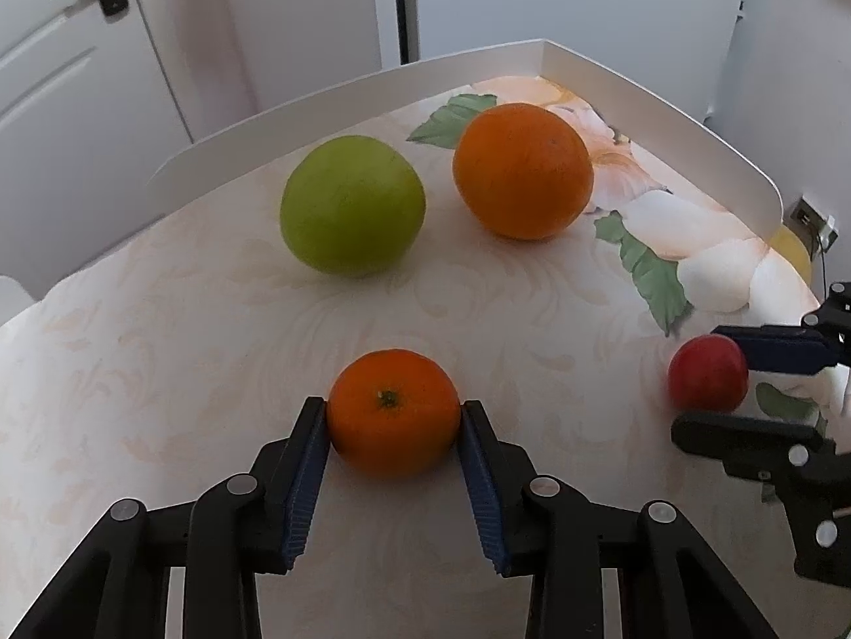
Given the location of the green apple at (351,205), the move that brings the small orange tangerine at (393,411) there in camera terms is 1.4 centimeters to the left, 6.1 centimeters up and 3.0 centimeters forward.
As the camera sees it, getting the large orange at (523,170) to the small orange tangerine at (393,411) takes a move of 4.7 centimeters to the left, 7.7 centimeters down and 3.5 centimeters back.
